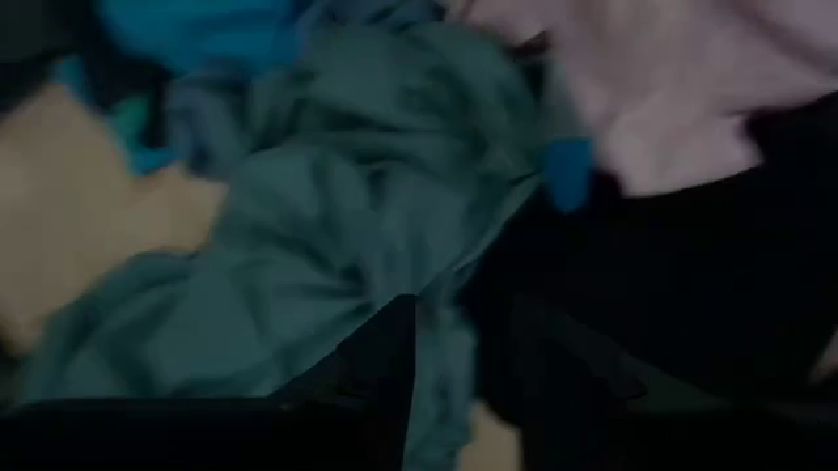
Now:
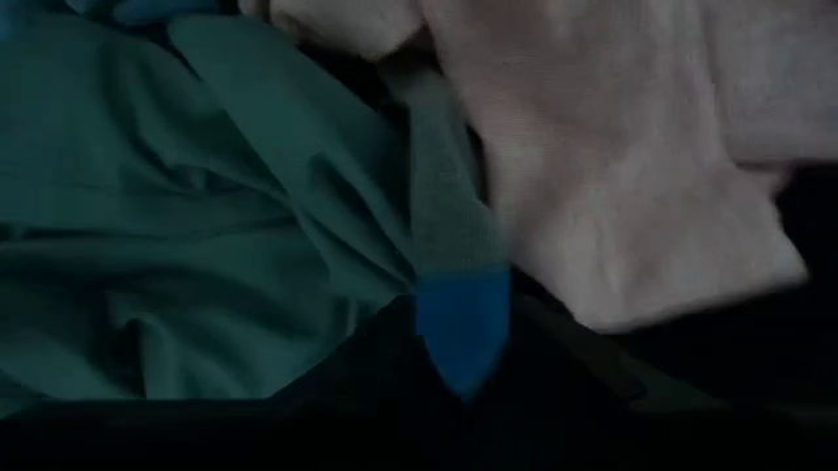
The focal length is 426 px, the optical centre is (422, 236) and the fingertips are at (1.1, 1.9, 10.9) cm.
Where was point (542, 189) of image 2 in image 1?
[604, 116]
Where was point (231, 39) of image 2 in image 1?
[449, 33]
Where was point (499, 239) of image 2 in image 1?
[585, 126]
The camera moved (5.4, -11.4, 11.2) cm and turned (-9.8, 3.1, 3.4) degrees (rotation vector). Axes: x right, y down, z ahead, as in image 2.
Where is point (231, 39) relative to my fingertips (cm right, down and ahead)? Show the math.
In image 1: (449, 33)
Lens distortion: small
Corrected for the turn = (449, 33) rotated by (9.8, -3.1, -3.4) degrees = (412, -66)
Shift in x = 412 - 231 = 181 px
Pixels from centre = 412 - 422 = -10 px
Depth = (focal length · move right - pixels from centre · move ahead) / shift = (426 · 5.4 - (-10) · 11.2) / 181 = (2300.4 - (-112)) / 181 = 2412.4 / 181 = 13.3 cm
Right of the camera = (x - centre x) · depth / focal length = (231 - 422) · 13.3 / 426 = -6.0 cm
Down from the camera = (y - centre y) · depth / focal length = (39 - 236) · 13.3 / 426 = -6.2 cm
From the fingertips = (right, down, depth) - fingertips = (-6.0, -6.2, 13.3) - (1.1, 1.9, 10.9) = (-7.1, -8.1, 2.4) cm
Between the fingers? no
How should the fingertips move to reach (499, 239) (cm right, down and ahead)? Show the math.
In image 1: (585, 126)
Lens distortion: small
Corrected for the turn = (585, 126) rotated by (9.8, -3.1, -3.4) degrees = (559, 37)
Shift in y = 37 - 239 = -202 px
Pixels from centre = 37 - 236 = -199 px
Depth = (focal length · move down - pixels from centre · move ahead) / shift = (426 · (-11.4) - (-199) · 11.2) / (-202) = (-4856.4 - (-2228.8)) / (-202) = -2627.6 / (-202) = 13.0 cm
Right of the camera = (x - centre x) · depth / focal length = (499 - 422) · 13.0 / 426 = 2.3 cm
Down from the camera = (y - centre y) · depth / focal length = (239 - 236) · 13.0 / 426 = 0.1 cm
From the fingertips = (right, down, depth) - fingertips = (2.3, 0.1, 13.0) - (1.1, 1.9, 10.9) = (1.2, -1.8, 2.1) cm
Between the fingers? no
